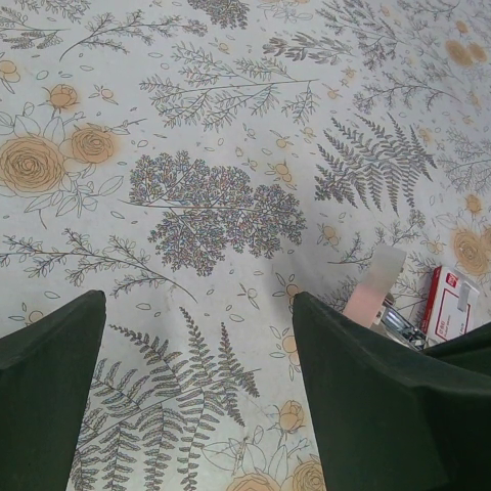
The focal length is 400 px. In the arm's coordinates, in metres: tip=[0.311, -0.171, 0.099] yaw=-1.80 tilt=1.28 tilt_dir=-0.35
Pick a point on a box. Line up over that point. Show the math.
Box: pixel (448, 319)
Spot straight below the gripper: (143, 338)
Gap right in the image ≈ 0.229 m
Gap up in the image ≈ 0.024 m
Image right, in the arm's axes = (cos(yaw), sin(yaw)) = (cos(-1.80), sin(-1.80)) = (-0.227, -0.974)
Image up, in the arm's axes = (-sin(yaw), cos(yaw)) = (0.974, -0.227)
Move = gap right × image right + gap up × image up = 0.229 × (-0.227, -0.974) + 0.024 × (0.974, -0.227) = (-0.029, -0.228) m
Goal = tip + move = (0.311, -0.171) + (-0.029, -0.228) = (0.282, -0.399) m
Distance to move = √((-0.029)² + (-0.228)²) = 0.230 m
Lined up before moving (within 0.02 m)? 0.230 ≥ 0.02, so no
